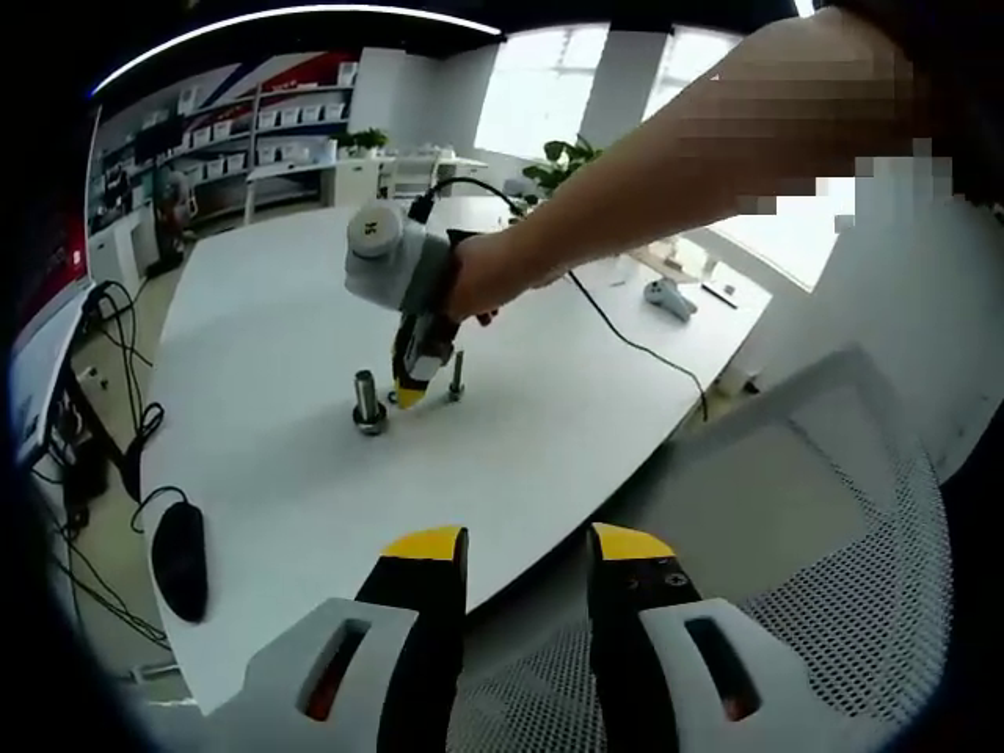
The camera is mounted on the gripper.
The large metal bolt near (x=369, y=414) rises 6 centimeters from the table.
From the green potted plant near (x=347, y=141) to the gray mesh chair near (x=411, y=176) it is 94 centimeters.
